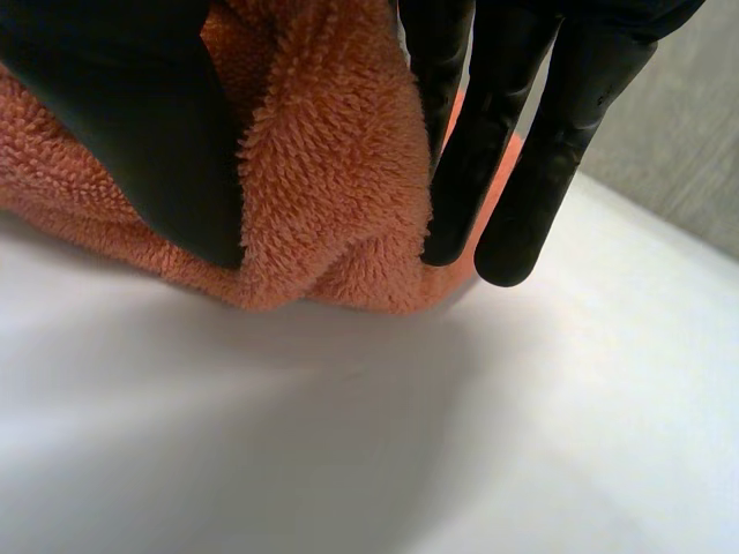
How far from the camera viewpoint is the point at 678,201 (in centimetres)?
55.9

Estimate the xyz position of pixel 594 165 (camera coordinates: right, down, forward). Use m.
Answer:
(0.317, -0.149, 0.626)

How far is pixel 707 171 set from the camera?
0.536 m

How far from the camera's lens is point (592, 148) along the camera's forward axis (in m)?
0.625

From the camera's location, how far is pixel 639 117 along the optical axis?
581 mm

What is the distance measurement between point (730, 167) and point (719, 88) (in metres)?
0.093

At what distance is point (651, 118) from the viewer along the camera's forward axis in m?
0.571

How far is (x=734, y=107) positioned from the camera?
0.512 m

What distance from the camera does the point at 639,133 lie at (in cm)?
58.3

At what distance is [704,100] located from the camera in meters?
0.531

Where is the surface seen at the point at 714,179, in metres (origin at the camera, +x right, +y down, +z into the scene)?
(0.412, -0.111, 0.532)

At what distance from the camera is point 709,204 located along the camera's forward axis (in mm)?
536

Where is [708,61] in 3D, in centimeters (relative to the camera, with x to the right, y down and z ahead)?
(40.0, -24.7, 52.6)
